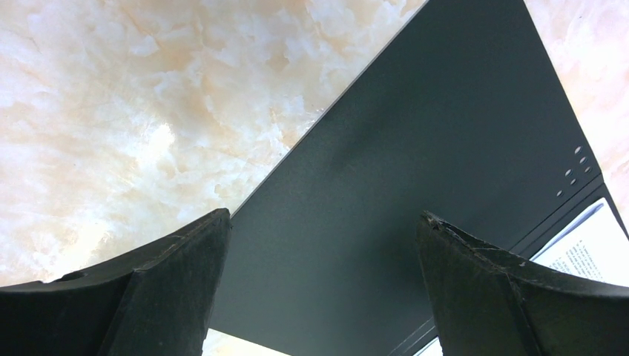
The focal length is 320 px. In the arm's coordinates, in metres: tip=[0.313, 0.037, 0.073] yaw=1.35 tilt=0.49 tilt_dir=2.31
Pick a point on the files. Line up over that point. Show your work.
Files: pixel (586, 248)
Spot straight below the gripper: (291, 166)
Error right in the picture: about 0.318 m
Error up in the picture: about -0.139 m
Picture right, in the arm's axes = (cos(yaw), sin(yaw)) = (cos(1.35), sin(1.35)) = (0.219, 0.976)
Picture up, in the arm's axes = (-sin(yaw), cos(yaw)) = (-0.976, 0.219)
Move = error right * picture right + error up * picture up = 0.318 * (0.219, 0.976) + (-0.139) * (-0.976, 0.219) = (0.205, 0.280) m
New position = tip + move = (0.313, 0.037) + (0.205, 0.280) = (0.518, 0.317) m
Length of the move = sqrt(0.205^2 + 0.280^2) = 0.347 m
Lined up before the move (within 0.02 m)? 0.347 >= 0.02, so no
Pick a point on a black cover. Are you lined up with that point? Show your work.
Black cover: pixel (415, 148)
Spot straight below the gripper: (291, 166)
Error right in the picture: about 0.088 m
Error up in the picture: about 0.002 m
Picture right, in the arm's axes = (cos(yaw), sin(yaw)) = (cos(1.35), sin(1.35)) = (0.219, 0.976)
Picture up, in the arm's axes = (-sin(yaw), cos(yaw)) = (-0.976, 0.219)
Move = error right * picture right + error up * picture up = 0.088 * (0.219, 0.976) + 0.002 * (-0.976, 0.219) = (0.017, 0.086) m
New position = tip + move = (0.313, 0.037) + (0.017, 0.086) = (0.330, 0.123) m
Length of the move = sqrt(0.017^2 + 0.086^2) = 0.088 m
Lined up (within 0.02 m)? 0.088 >= 0.02, so no
